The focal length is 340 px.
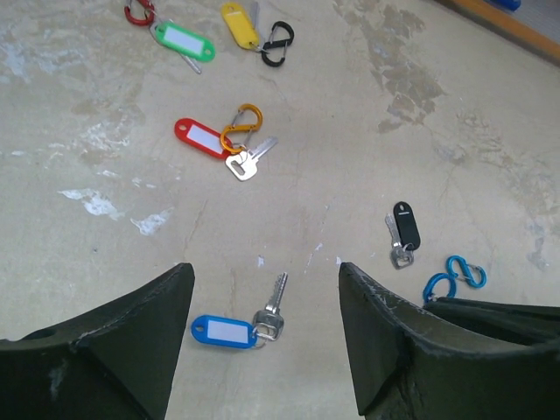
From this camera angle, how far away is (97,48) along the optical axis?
0.843 feet

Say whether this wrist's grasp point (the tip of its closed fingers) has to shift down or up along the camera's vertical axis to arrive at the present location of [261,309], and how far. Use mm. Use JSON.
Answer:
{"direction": "down", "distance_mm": 50}

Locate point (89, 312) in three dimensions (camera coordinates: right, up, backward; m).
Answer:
(-0.052, -0.026, -0.089)

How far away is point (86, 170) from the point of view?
0.238 metres

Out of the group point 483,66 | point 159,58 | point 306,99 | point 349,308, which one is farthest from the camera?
point 483,66

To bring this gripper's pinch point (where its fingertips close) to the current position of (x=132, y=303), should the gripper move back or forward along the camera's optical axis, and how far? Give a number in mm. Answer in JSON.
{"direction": "back", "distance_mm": 53}

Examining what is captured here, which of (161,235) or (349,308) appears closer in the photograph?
(349,308)

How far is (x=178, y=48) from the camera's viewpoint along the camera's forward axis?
0.912ft

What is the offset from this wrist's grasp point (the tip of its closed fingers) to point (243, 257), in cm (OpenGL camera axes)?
(-2.4, -1.0, -12.0)

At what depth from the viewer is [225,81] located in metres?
0.292

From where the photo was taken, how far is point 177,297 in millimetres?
124

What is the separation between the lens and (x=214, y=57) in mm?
292

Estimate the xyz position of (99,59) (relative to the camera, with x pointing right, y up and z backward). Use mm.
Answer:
(-141, 116, -256)

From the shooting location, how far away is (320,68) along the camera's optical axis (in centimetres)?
33.3

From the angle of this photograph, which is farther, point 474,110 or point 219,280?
point 474,110

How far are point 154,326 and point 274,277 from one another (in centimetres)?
17.7

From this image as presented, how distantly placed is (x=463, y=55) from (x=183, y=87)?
351 millimetres

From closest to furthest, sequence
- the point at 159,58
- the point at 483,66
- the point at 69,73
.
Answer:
the point at 69,73 → the point at 159,58 → the point at 483,66

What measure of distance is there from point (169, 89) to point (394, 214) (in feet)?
0.758

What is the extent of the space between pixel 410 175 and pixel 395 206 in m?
0.043

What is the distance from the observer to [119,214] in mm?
241

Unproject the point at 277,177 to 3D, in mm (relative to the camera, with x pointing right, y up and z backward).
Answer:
(-6, 31, -293)

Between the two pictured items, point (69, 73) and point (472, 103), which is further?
point (472, 103)

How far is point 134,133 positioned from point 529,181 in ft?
1.484

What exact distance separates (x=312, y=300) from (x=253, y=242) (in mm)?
69

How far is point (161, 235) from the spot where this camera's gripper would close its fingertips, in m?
0.130

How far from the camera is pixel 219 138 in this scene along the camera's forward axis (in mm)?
277
